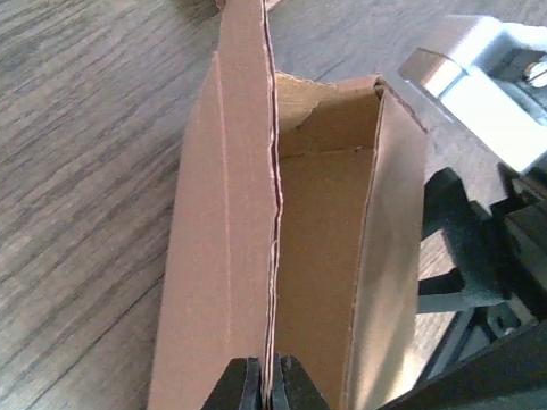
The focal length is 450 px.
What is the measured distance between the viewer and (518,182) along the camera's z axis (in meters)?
0.172

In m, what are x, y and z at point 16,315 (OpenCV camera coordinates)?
(-0.106, 0.045, 0.178)

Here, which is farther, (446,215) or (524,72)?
(446,215)

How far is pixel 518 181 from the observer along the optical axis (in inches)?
6.76

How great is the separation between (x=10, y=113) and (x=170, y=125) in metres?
0.071

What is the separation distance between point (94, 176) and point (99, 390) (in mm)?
96

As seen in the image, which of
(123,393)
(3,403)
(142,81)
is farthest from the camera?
(142,81)

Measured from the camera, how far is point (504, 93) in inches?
4.73

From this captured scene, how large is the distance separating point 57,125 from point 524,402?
19.7 cm

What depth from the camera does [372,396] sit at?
0.144 m

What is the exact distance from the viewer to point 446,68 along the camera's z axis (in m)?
0.121

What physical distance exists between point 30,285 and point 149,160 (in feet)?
0.253

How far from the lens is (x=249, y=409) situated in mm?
68

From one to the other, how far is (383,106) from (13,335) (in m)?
0.171

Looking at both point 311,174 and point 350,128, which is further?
point 311,174

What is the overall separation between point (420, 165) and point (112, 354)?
15.6 centimetres

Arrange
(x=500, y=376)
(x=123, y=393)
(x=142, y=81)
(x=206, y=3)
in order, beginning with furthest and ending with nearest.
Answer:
(x=206, y=3) → (x=142, y=81) → (x=123, y=393) → (x=500, y=376)

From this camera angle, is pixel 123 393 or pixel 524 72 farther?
pixel 123 393

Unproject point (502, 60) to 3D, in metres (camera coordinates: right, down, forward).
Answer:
(0.059, -0.037, 0.117)

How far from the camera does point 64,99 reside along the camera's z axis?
0.198 m

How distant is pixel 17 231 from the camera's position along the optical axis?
0.182 meters

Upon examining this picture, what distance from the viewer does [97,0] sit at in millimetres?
211

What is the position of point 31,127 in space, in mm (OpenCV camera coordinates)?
(-104, -33, 189)
